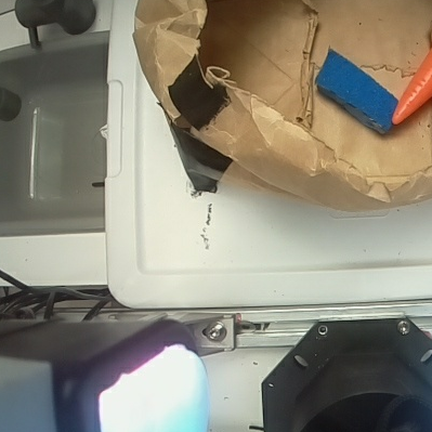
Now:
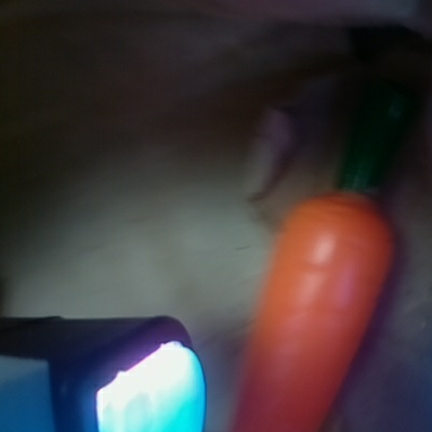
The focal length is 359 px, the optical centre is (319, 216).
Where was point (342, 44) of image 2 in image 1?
out of view
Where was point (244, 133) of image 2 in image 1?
[430, 3]
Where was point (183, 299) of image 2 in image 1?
[388, 52]
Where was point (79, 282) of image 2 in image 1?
[349, 32]
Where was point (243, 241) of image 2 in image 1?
[417, 40]
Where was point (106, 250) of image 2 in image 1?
[364, 25]
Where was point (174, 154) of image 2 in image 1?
[401, 1]
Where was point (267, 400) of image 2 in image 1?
[423, 75]
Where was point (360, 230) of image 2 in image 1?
out of view
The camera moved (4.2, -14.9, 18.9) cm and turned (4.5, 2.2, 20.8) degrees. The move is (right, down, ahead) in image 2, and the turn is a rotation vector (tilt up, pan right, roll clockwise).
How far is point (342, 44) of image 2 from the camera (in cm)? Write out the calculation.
Same point in image 1: out of view, so can't triangulate
Depth ≈ 11.8 cm
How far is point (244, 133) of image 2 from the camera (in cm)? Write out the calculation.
Same point in image 1: (430, 3)
Lens distortion: too large to triangulate
Depth ≈ 11.9 cm
